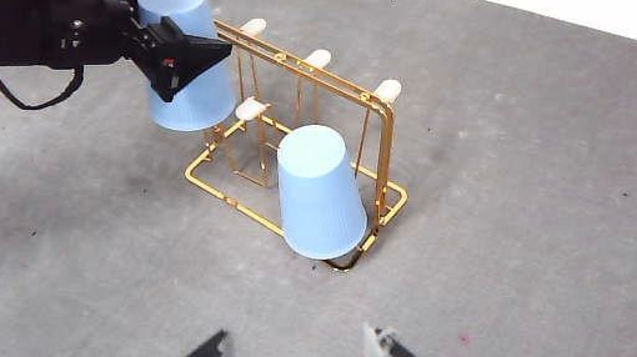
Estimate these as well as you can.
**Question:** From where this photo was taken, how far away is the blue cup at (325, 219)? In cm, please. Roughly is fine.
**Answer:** 46 cm.

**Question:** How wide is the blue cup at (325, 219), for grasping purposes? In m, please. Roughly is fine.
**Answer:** 0.07 m.

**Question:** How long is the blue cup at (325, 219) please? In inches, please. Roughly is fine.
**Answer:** 5 in.

